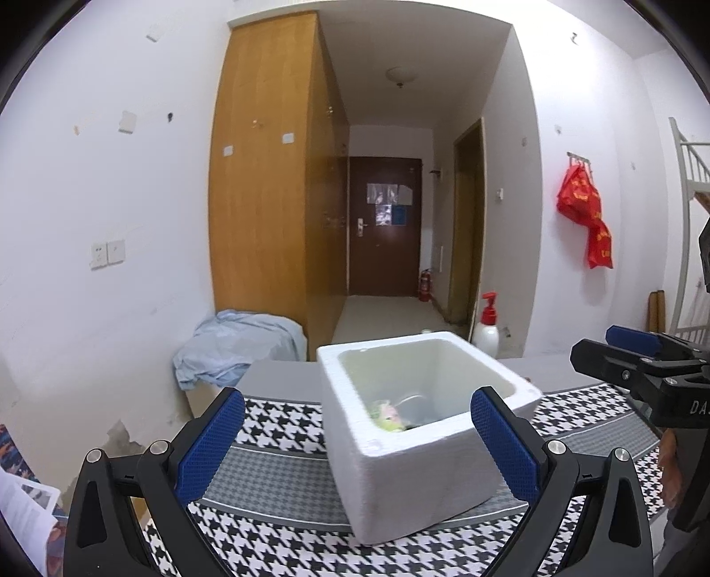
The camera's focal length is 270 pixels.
Q: More than 2 m between the camera and the spot at <396, 182>? True or false?
A: true
Q: need distance the spot at <474, 371> to the spot at <503, 239>
A: 1.72 m
Q: Tell me: the spot at <474, 371> or the spot at <503, 239>, which is nearer the camera?
A: the spot at <474, 371>
Q: Looking at this photo, is the spot at <406, 123> or the spot at <272, 316> farther from where the picture was taken?
A: the spot at <406, 123>
Q: Compute the norm of the vector from the spot at <272, 316> to the spot at <382, 231>.
A: 2.73 m
Q: how much farther is the spot at <382, 231> compared to the spot at <305, 495>
A: 3.53 m
